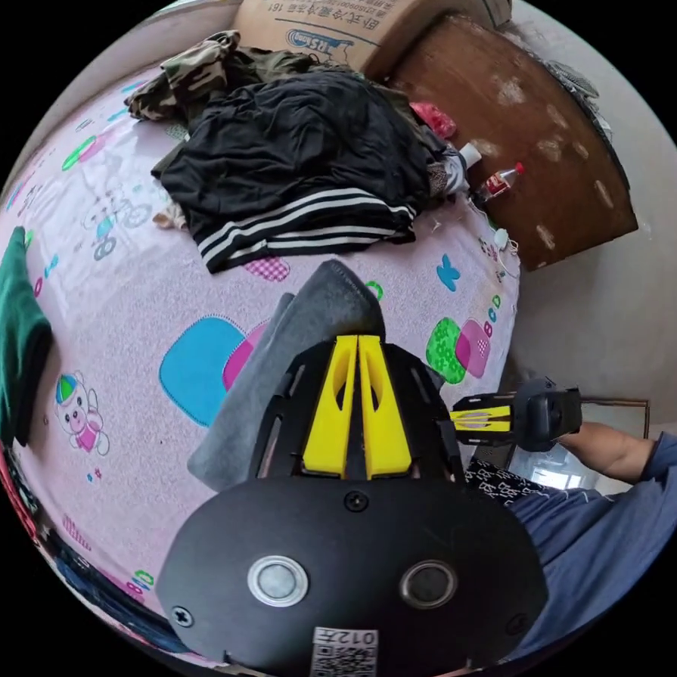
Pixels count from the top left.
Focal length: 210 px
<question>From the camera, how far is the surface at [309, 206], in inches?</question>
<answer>12.6 in</answer>
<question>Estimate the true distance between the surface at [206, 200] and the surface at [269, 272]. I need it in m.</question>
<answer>0.167 m</answer>
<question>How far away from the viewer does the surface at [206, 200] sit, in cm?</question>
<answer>26.5 cm</answer>
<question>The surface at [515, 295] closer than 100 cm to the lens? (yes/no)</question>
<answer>yes</answer>
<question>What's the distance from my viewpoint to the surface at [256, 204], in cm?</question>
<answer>30.4 cm</answer>
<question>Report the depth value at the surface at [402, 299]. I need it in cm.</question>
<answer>41.0 cm</answer>
